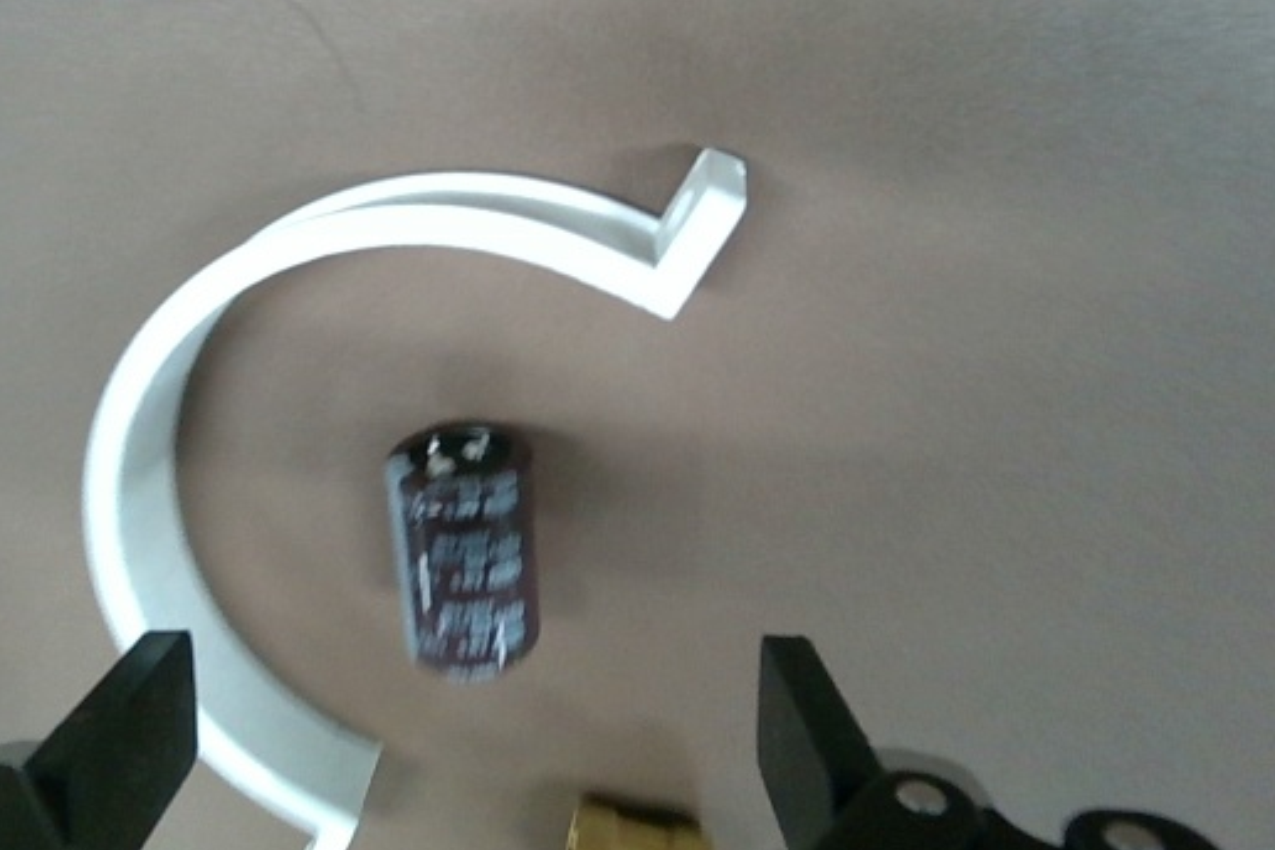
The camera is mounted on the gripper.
Looking at the picture, what's the actual width of the dark cylindrical capacitor? Answer: Just about 28 millimeters.
Checking: how far is the dark cylindrical capacitor from my camera right now? Answer: Close to 188 millimeters.
Please, the length of the dark cylindrical capacitor? Answer: About 53 millimeters.
